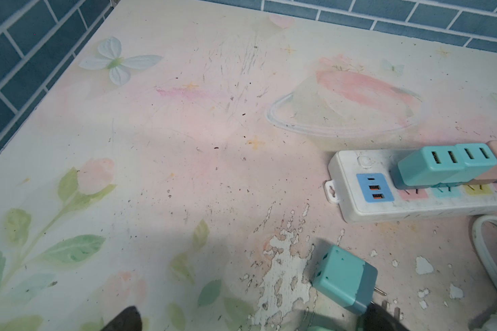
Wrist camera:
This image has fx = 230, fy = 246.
Question: If you trim the photo inward from its right edge, which gets cut off first, the teal plastic plug block at <345, 276> or the long white plastic power strip?
Answer: the long white plastic power strip

Question: If the arm picks up objects in order from the left of the image to the right, which does it grab first, the long white plastic power strip or the teal plastic plug block at <345, 276>?
Answer: the teal plastic plug block

